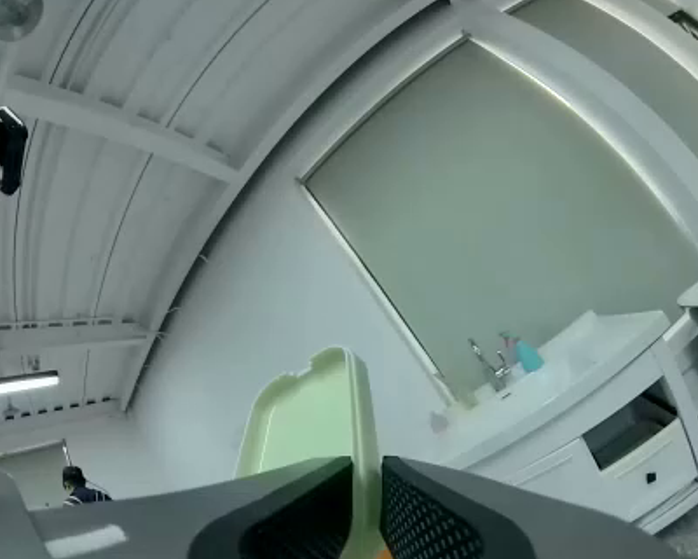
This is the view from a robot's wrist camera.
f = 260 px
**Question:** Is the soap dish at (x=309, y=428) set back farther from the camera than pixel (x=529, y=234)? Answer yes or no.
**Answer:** no

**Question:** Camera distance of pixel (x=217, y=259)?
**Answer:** The camera is 2.04m from pixel (x=217, y=259).

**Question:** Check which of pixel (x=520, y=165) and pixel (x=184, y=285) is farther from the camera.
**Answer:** Pixel (x=184, y=285) is the more distant one.

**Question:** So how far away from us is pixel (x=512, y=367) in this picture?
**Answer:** Its depth is about 0.95m.

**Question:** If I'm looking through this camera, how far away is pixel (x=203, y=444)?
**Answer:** 1.95m.

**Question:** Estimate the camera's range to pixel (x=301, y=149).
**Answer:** Roughly 1.73m from the viewpoint.

